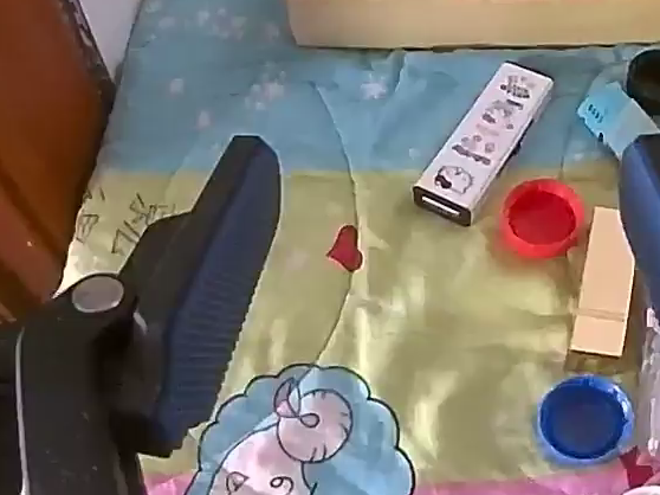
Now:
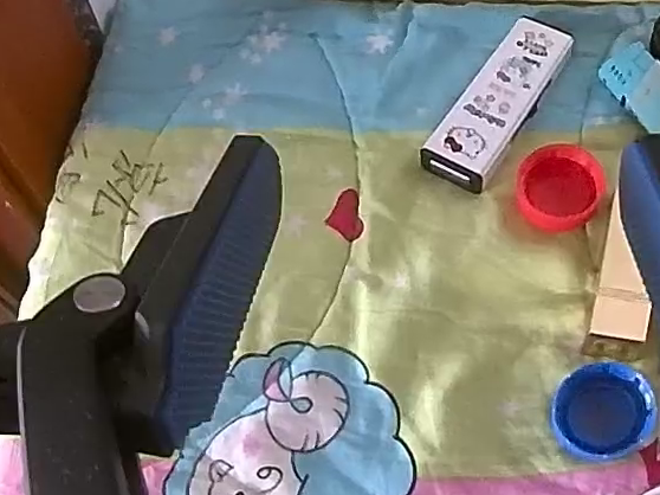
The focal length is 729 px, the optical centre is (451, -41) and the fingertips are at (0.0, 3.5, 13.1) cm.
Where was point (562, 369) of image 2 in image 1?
[547, 383]
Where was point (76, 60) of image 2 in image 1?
[90, 109]
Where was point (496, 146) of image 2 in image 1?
[483, 182]
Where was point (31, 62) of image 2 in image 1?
[48, 110]
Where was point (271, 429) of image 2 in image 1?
[282, 442]
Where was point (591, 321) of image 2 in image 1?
[573, 339]
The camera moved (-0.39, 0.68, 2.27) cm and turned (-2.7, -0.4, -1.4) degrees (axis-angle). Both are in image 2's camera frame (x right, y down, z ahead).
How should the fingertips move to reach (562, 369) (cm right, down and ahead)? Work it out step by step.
Match in image 1: (547, 383)
Lens distortion: too large to triangulate
Depth by eye ≈ 19.6 cm
Right of the camera ≈ 3.4 cm
Down from the camera ≈ 12.5 cm
From the fingertips = (right, down, depth) − fingertips = (3.4, 12.5, 19.6) − (0.0, 3.5, 13.1) = (3.4, 9.0, 6.5) cm
Between the fingers? no
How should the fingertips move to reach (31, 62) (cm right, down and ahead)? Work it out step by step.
Match in image 1: (48, 110)
Lens distortion: large, but it has little effect on this depth
With the camera's turn undone = (48, 110) rotated by (2.7, 0.4, 1.4) degrees = (55, 64)
Shift in x = 55 − 31 = 24 px
Pixels from centre = 55 − 451 = -396 px
Depth = (focal length × move right − pixels from centre × move ahead) ÷ shift = (729 × (-0.39) − (-396) × 2.27) ÷ 24 = (-284.31 − (-898.92)) ÷ 24 = 614.61 ÷ 24 = 25.6 cm
Right of the camera ≈ -16.9 cm
Down from the camera ≈ 4.1 cm
From the fingertips = (right, down, depth) − fingertips = (-16.9, 4.1, 25.6) − (0.0, 3.5, 13.1) = (-16.9, 0.6, 12.5) cm
Between the fingers? no
